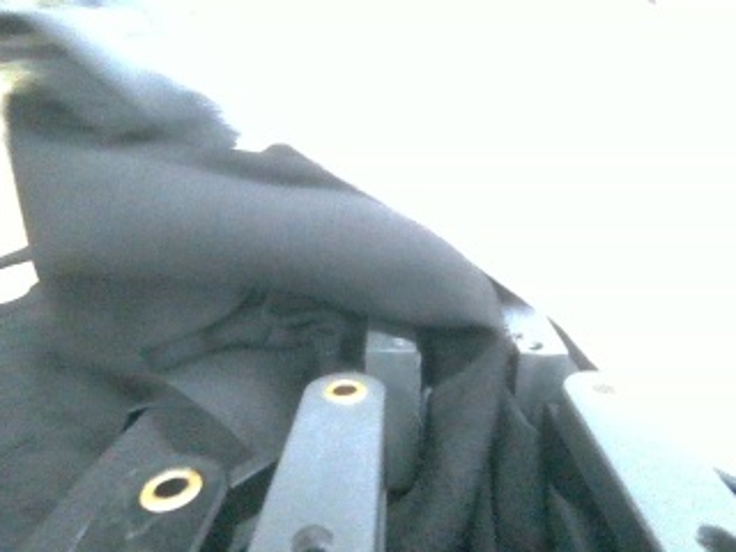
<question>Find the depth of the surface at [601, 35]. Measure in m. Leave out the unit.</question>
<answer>0.365</answer>
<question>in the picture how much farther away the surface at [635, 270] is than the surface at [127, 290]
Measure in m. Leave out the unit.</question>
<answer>0.114</answer>
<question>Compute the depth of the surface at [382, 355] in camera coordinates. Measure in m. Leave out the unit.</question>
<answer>0.084</answer>
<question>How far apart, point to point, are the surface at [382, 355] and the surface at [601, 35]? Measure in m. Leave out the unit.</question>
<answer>0.383</answer>
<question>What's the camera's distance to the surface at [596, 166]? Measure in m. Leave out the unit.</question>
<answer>0.298</answer>
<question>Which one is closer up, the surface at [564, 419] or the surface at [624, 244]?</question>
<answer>surface at [564, 419]</answer>
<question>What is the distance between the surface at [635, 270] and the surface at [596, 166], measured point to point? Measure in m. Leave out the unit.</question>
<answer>0.074</answer>
